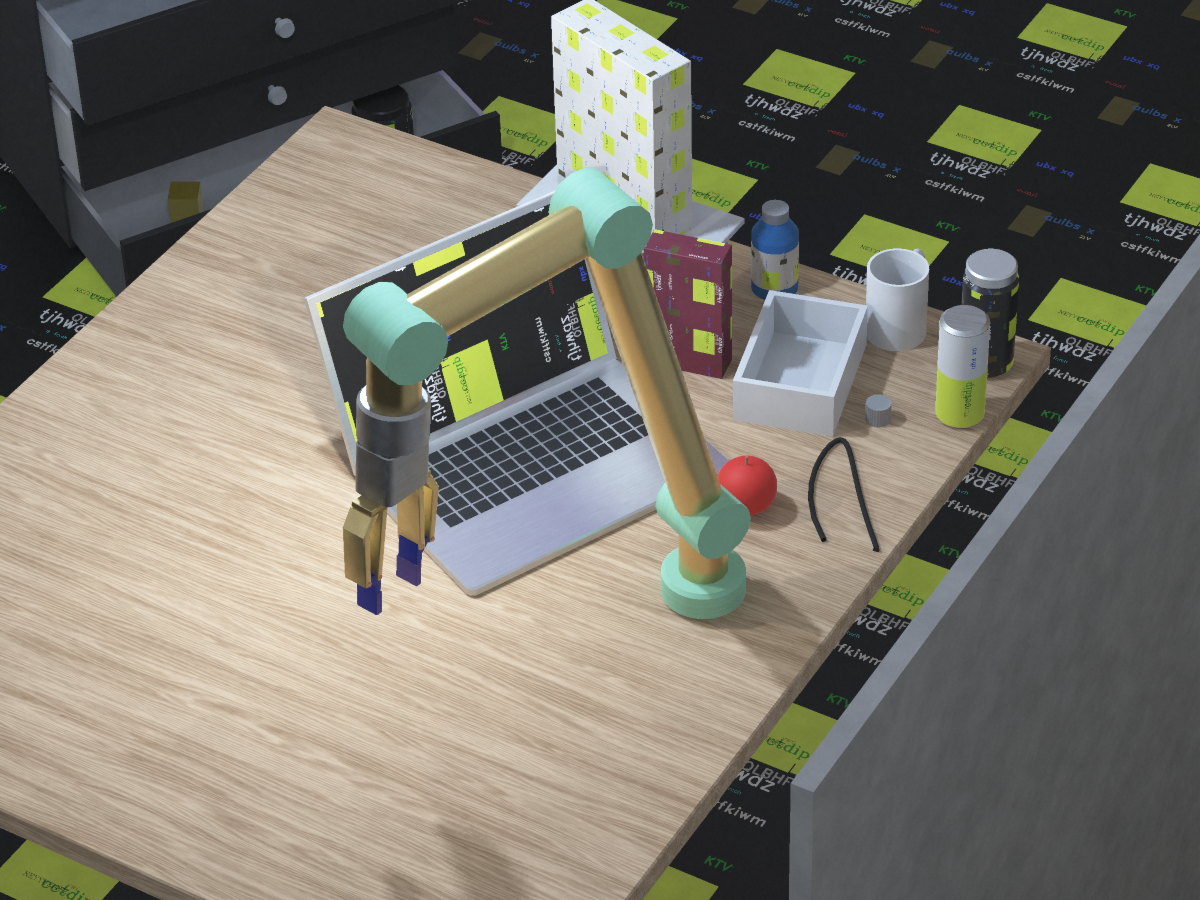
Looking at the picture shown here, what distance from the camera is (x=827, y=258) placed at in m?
5.14

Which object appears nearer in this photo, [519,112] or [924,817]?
[924,817]

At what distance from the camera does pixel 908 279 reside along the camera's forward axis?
155.26 inches

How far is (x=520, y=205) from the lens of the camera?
150.28 inches

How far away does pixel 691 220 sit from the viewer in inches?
154.23

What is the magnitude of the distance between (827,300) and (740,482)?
1.033ft

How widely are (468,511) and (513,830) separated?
1.468 feet

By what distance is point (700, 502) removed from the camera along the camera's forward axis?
3.52 metres

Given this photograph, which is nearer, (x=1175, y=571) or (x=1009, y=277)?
(x=1175, y=571)

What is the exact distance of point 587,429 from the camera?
150.51 inches

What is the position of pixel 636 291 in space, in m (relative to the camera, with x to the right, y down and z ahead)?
(0.034, -0.147, 3.294)

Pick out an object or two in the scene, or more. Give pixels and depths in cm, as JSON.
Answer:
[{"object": "cap", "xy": [878, 410], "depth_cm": 381.9}, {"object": "box", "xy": [694, 298], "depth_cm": 384.1}]

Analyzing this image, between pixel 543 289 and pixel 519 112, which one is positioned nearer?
pixel 543 289

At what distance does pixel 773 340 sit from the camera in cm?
394.6

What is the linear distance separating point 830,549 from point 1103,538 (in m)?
0.48

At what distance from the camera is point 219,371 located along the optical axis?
3933mm

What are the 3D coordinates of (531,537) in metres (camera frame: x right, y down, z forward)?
(-0.071, 0.091, 3.696)

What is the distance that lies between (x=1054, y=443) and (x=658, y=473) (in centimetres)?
77.0
